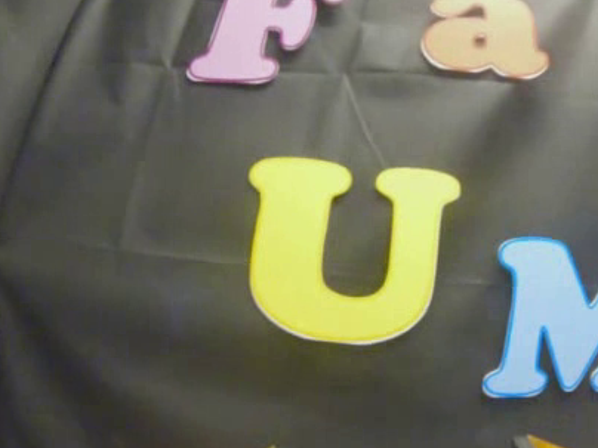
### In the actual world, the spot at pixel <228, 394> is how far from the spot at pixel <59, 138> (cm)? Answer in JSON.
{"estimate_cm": 66.3}

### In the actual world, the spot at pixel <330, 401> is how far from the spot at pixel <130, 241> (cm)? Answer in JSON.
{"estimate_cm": 46.8}

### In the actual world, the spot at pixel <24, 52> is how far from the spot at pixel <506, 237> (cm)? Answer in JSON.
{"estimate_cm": 108.1}

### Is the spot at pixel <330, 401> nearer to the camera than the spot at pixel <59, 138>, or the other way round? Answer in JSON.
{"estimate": "spot at pixel <330, 401>"}

